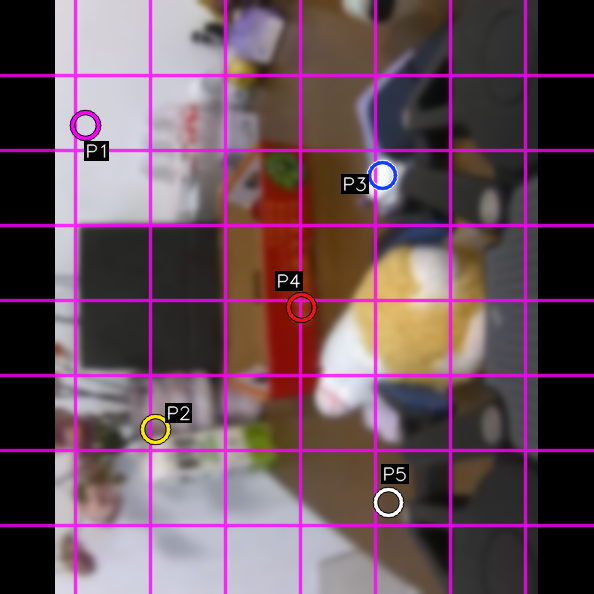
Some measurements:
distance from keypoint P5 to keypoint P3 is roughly 0.306 m
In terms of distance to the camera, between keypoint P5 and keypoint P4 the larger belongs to keypoint P4.
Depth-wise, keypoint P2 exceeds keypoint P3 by 0.270 m.
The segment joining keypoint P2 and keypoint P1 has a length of 0.651 m.
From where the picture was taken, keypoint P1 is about 0.653 m away.
